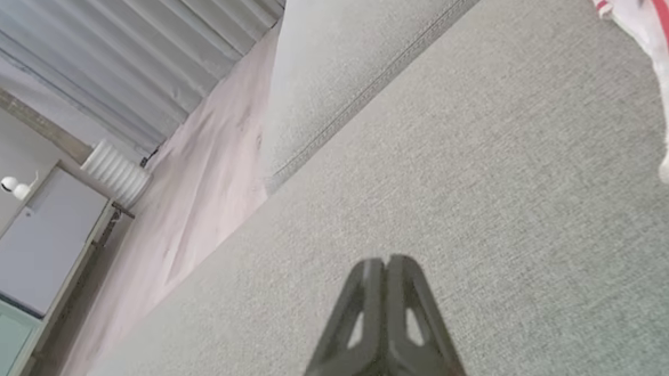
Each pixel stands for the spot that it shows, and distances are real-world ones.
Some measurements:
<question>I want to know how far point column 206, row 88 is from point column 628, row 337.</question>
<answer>409 centimetres</answer>
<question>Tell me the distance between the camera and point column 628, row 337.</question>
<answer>15 centimetres</answer>
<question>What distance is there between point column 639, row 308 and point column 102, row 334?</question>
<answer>233 centimetres</answer>
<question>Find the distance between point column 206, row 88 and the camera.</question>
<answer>406 centimetres</answer>
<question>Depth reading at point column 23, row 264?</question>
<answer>253 centimetres</answer>
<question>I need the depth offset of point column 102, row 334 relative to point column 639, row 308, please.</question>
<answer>205 centimetres</answer>
